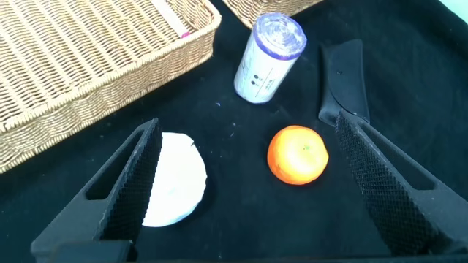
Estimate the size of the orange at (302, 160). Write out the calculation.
Real size ≈ 7.2 cm
Edges: (276, 134), (318, 176)
Size in pixels = sqrt((318 - 276)^2 + (176 - 134)^2) = 59 px
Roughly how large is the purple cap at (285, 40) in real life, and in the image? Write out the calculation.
Real size ≈ 6.2 cm
Edges: (257, 21), (302, 51)
Size in pixels = sqrt((302 - 257)^2 + (51 - 21)^2) = 54 px
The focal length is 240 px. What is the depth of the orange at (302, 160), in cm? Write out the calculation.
Depth = focal length * real size / size in pixels = 240 * 7.2 / 59 = 29.3 cm
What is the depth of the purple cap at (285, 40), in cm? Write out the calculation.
Depth = focal length * real size / size in pixels = 240 * 6.2 / 54 = 27.6 cm
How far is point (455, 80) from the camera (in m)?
0.48
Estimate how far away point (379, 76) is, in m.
0.44
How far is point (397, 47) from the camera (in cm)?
48.5
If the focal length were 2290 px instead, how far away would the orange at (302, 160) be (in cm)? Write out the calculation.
Depth = focal length * real size / size in pixels = 2290 * 7.2 / 59 = 279.5 cm
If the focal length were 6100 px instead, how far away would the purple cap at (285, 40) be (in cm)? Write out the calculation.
Depth = focal length * real size / size in pixels = 6100 * 6.2 / 54 = 700.4 cm
